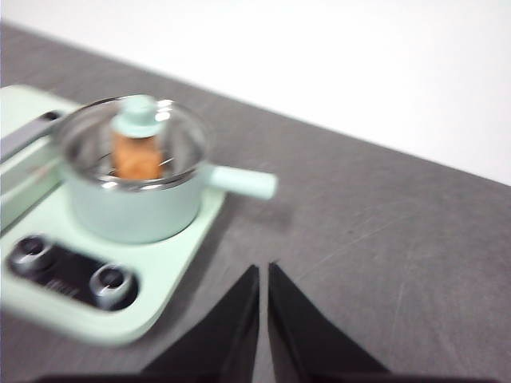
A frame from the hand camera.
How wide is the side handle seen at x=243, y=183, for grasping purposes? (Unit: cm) 2.9cm
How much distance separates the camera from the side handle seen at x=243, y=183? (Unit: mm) 420mm
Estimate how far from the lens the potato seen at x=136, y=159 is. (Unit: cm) 38.6cm
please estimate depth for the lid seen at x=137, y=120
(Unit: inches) 14.4in
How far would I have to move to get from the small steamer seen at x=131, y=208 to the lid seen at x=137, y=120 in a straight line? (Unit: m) 0.089m
